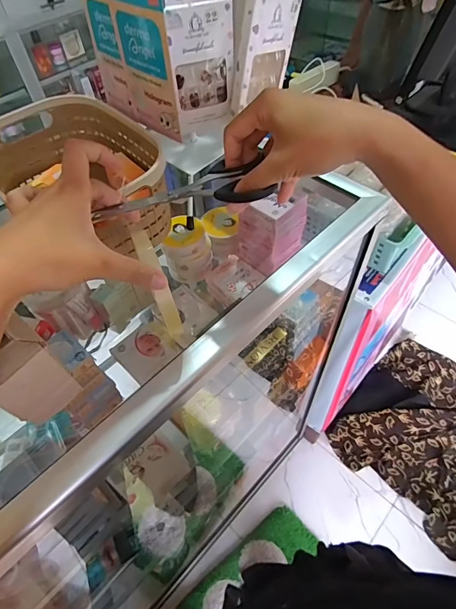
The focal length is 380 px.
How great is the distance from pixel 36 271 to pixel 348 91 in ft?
3.650

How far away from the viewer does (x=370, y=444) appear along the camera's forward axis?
126.9cm

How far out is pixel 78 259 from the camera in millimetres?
250

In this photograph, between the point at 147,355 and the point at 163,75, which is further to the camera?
the point at 147,355

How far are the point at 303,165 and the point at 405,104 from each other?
2.780ft

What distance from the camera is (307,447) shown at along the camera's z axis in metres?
1.281

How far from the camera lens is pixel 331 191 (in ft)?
1.659

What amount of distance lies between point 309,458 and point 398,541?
1.069ft

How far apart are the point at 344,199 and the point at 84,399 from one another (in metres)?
0.432

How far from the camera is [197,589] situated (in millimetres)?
1078

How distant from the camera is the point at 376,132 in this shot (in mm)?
239

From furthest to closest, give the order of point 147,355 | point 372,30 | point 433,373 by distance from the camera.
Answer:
1. point 433,373
2. point 372,30
3. point 147,355

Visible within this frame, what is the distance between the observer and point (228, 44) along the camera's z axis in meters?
0.359

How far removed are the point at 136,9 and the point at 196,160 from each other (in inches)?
6.76

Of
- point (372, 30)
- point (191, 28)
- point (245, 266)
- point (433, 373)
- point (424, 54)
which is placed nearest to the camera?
point (191, 28)

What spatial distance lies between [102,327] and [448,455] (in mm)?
1198

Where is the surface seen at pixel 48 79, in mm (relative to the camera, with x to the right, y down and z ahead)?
(-757, -949, 1578)

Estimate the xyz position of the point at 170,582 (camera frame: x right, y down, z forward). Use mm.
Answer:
(-151, 729, 1003)

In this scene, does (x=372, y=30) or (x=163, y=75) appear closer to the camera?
(x=163, y=75)

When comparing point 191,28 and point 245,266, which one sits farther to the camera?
point 245,266

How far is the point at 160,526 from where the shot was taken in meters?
1.132

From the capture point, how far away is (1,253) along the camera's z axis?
227 mm

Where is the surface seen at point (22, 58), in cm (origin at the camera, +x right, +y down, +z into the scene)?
(-79.4, -94.9, 143.9)
